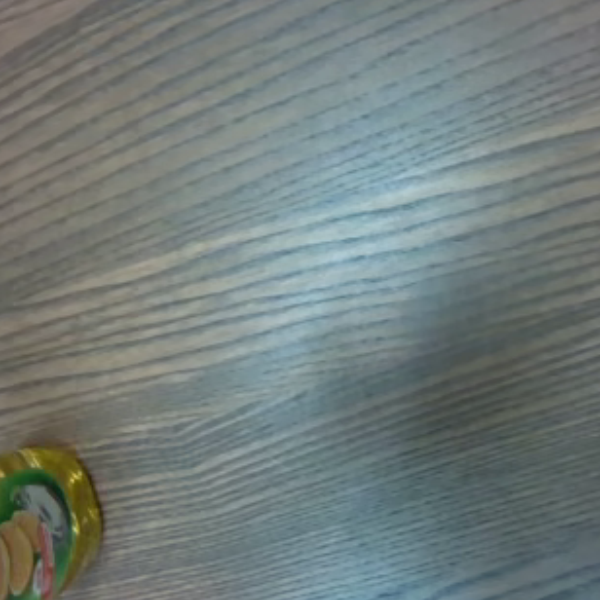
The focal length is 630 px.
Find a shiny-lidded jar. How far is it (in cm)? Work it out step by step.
Pixel: (45, 525)
Endpoints: (2, 454), (49, 599)
Size in pixels = √((49 - 2)² + (599 - 454)²) = 152 px
Real size ≈ 6.2 cm
Distance = focal length · real size / size in pixels = 630 · 6.2 / 152 = 25.7 cm
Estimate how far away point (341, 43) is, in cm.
26.2
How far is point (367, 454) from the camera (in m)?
0.263
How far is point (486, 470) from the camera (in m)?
0.257
